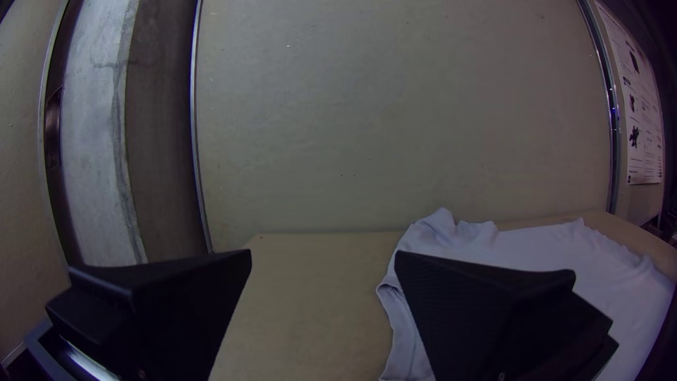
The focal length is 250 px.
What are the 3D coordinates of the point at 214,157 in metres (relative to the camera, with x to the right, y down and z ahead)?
(-0.289, -0.095, 0.597)

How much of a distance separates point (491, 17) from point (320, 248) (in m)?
0.768

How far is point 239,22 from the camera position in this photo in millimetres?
503

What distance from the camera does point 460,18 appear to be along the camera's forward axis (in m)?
0.440

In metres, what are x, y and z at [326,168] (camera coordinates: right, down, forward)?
(0.008, -0.059, 0.569)

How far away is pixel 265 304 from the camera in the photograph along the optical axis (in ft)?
0.970

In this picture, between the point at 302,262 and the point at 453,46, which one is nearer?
the point at 302,262

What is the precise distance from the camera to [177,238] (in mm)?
580

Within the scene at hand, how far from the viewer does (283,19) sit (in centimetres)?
49.4

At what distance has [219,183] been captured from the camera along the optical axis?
61.2cm

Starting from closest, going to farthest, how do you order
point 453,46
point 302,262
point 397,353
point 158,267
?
point 158,267
point 397,353
point 302,262
point 453,46

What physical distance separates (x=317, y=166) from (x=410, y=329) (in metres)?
0.418

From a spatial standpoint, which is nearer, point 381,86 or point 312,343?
point 312,343

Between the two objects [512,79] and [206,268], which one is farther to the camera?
[512,79]

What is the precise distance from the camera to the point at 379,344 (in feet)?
0.709

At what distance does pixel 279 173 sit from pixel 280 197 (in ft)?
0.196

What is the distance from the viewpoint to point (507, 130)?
0.488 meters

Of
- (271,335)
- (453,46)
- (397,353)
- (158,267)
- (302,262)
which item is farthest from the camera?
(453,46)

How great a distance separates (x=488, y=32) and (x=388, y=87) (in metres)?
0.361

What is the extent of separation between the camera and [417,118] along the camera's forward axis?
520mm

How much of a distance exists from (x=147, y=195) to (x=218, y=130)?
253 millimetres

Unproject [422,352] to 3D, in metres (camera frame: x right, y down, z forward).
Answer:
(0.100, 0.161, 0.193)

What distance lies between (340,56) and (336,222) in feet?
1.324
